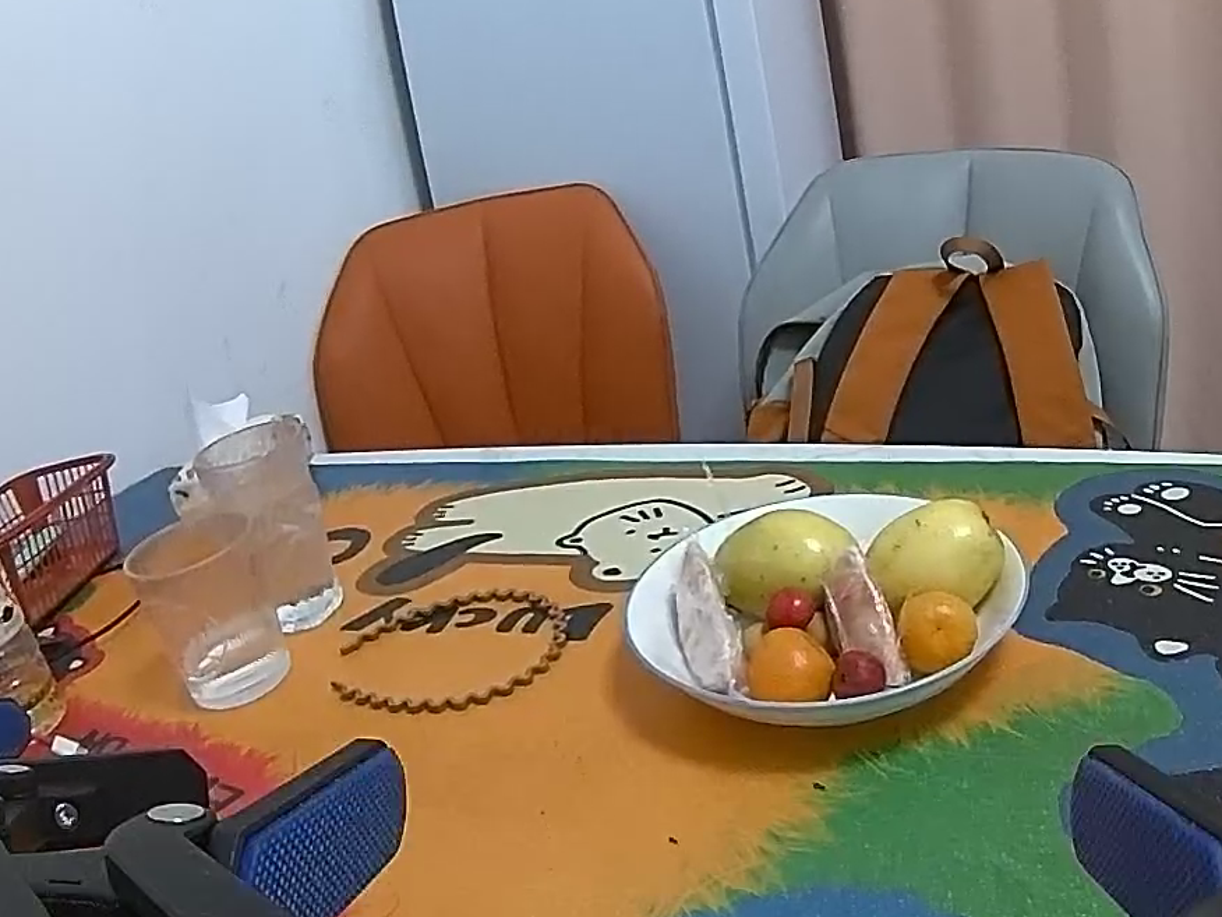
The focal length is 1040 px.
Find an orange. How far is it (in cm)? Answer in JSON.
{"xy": [791, 665], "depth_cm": 47.4}
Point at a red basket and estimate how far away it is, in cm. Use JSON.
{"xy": [48, 519], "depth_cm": 71.9}
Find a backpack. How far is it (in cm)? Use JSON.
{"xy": [963, 356], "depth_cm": 98.7}
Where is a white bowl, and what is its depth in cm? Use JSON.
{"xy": [645, 627], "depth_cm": 53.0}
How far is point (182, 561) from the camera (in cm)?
58.2
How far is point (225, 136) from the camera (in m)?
1.125
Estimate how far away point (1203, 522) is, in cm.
60.7
